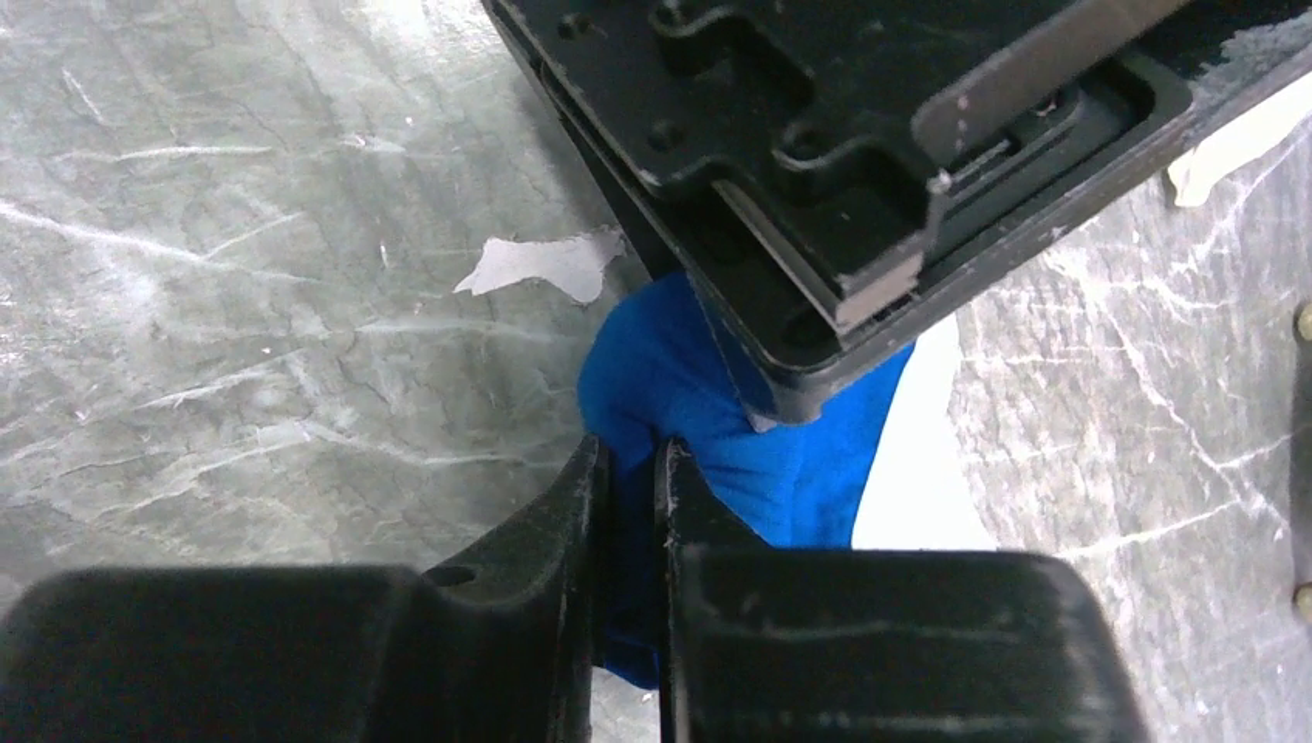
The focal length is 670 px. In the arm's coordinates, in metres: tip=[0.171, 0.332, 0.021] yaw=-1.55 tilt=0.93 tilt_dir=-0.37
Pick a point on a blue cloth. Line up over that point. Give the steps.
Blue cloth: at (785, 472)
Going straight down, the gripper lands at: (615, 443)
Error right in the picture ≈ 0.032 m
Error up in the picture ≈ -0.006 m
Picture right, in the arm's axes = (cos(yaw), sin(yaw)) = (cos(-1.55), sin(-1.55)) = (0.021, -1.000)
Picture up, in the arm's axes = (-sin(yaw), cos(yaw)) = (1.000, 0.021)
Move = error right · picture right + error up · picture up = 0.032 · (0.021, -1.000) + (-0.006) · (1.000, 0.021) = (-0.005, -0.032) m
Goal = tip + move = (0.171, 0.332) + (-0.005, -0.032) = (0.166, 0.300) m
Length of the move = √((-0.005)² + (-0.032)²) = 0.032 m
Already lined up (within 0.02 m)? 0.032 ≥ 0.02, so no
